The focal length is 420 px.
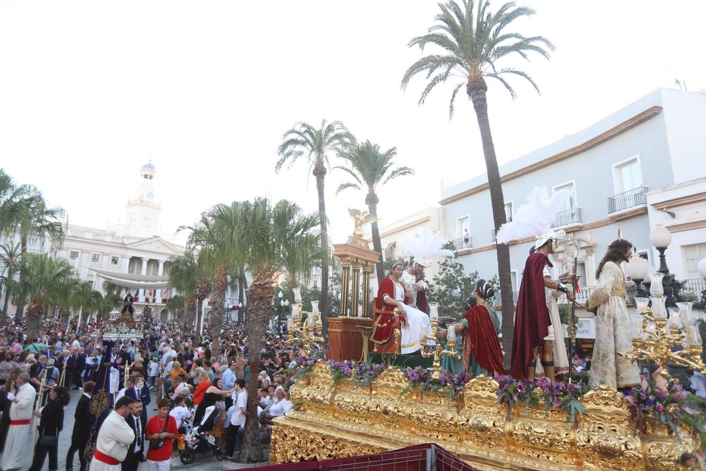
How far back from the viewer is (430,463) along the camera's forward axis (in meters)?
3.19

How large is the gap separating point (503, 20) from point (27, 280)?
2469 cm

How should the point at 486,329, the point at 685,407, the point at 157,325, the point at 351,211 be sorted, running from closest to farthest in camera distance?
the point at 685,407, the point at 486,329, the point at 351,211, the point at 157,325

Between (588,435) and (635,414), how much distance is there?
0.46 meters

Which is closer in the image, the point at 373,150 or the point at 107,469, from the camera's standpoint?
the point at 107,469

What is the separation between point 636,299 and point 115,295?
155 feet

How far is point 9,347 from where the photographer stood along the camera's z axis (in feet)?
49.9

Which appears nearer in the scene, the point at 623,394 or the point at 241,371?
the point at 623,394

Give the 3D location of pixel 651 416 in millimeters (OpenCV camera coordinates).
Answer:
(2617, 1587, 3719)

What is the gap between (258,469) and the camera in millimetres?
2775

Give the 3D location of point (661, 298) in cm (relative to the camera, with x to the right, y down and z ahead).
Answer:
(283, 58, 389)

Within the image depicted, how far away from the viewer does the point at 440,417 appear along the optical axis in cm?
493

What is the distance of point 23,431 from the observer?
8109 mm

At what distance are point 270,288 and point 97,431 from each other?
501 centimetres

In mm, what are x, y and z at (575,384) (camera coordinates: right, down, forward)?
(2294, 1539, 4379)

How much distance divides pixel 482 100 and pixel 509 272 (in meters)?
5.71

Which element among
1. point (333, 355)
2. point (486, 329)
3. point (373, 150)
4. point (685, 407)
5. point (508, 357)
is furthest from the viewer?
point (373, 150)

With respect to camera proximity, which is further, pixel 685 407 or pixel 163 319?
pixel 163 319

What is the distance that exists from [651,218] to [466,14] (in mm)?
11831

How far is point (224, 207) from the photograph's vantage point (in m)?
11.6

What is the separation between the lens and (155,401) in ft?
52.3

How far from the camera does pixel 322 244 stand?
11852 mm

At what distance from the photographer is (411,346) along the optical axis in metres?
7.04
